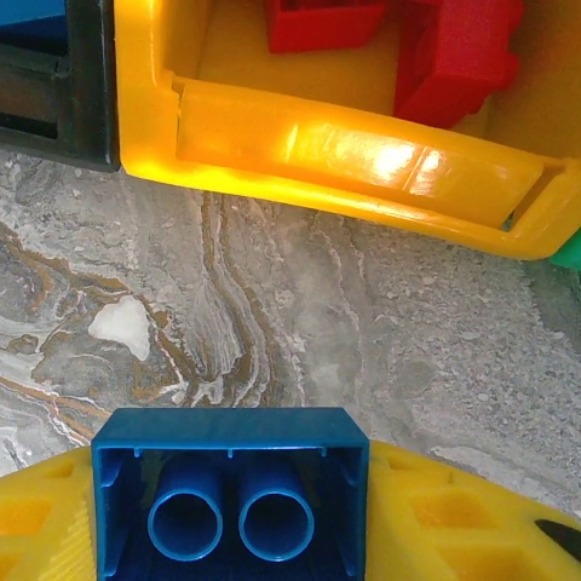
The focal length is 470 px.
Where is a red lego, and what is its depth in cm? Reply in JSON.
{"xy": [455, 59], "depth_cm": 12.6}
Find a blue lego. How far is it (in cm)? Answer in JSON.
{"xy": [240, 495], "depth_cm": 8.5}
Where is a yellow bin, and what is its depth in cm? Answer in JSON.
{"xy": [224, 115], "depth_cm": 11.4}
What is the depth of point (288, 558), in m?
0.08
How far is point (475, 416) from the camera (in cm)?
15.5
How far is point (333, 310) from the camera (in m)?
0.16
